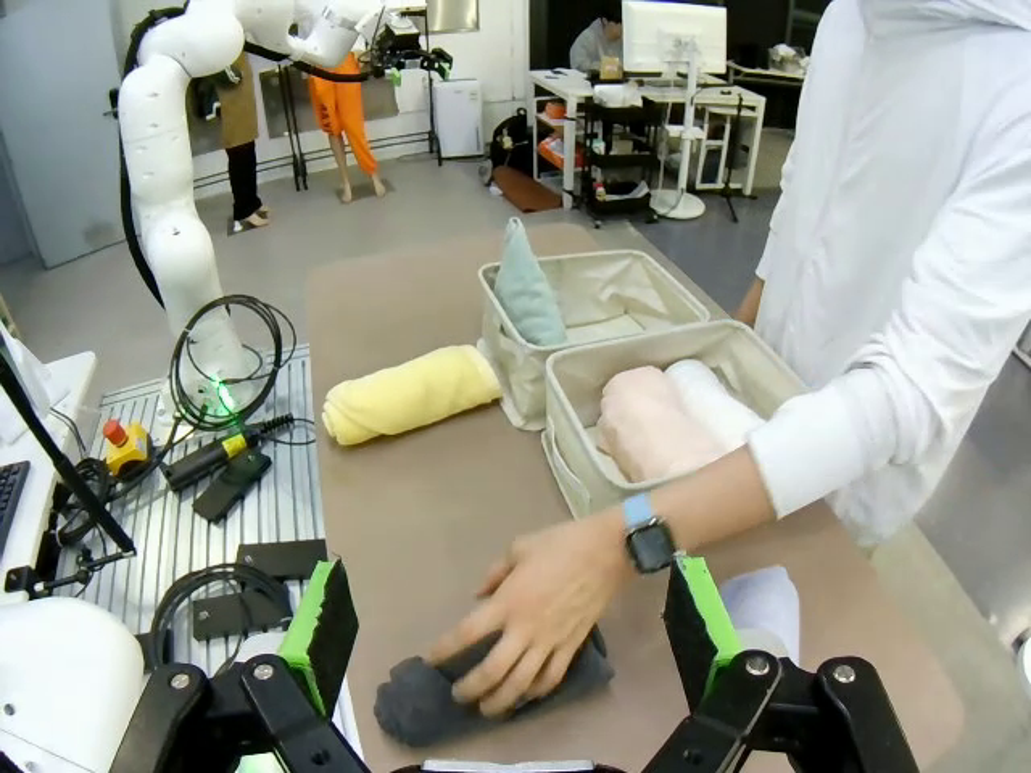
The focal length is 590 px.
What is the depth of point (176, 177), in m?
0.745
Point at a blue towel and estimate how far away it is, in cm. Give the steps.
Position in the image: (524, 293)
Endpoints: (499, 298), (544, 278)
Size in the image = √((544 − 499)² + (298 − 278)²) = 49 px
Physical size ≈ 7.0 cm
Distance from the camera = focal length × physical size ÷ size in the image = 590 × 7.0 ÷ 49 = 84.3 cm
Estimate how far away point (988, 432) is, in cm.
194.8
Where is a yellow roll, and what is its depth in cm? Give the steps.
Position in the image: (453, 379)
Endpoints: (324, 424), (490, 367)
Size in the image = √((490 − 324)² + (424 − 367)²) = 176 px
Physical size ≈ 22.9 cm
Distance from the camera = focal length × physical size ÷ size in the image = 590 × 22.9 ÷ 176 = 76.8 cm
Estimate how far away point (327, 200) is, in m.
3.610
